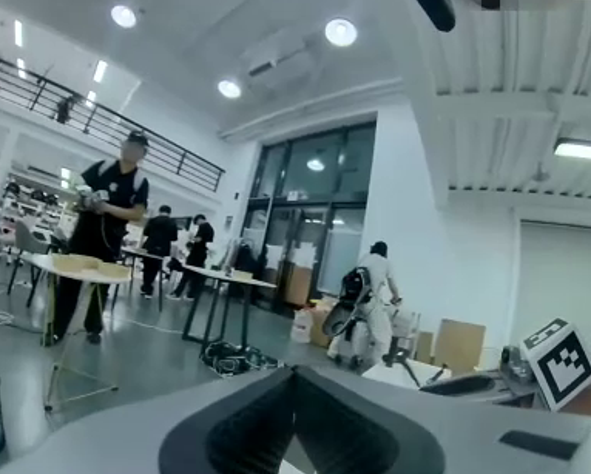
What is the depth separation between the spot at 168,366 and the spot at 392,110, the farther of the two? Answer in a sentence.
Relative to the camera, the spot at 392,110 is deeper than the spot at 168,366 by 2.68m.
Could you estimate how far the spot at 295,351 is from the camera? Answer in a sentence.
Along the camera's viewing axis, the spot at 295,351 is 2.69m out.
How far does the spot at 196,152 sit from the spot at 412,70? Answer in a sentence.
The real-world distance between the spot at 412,70 and the spot at 196,152 is approximately 6.04m.
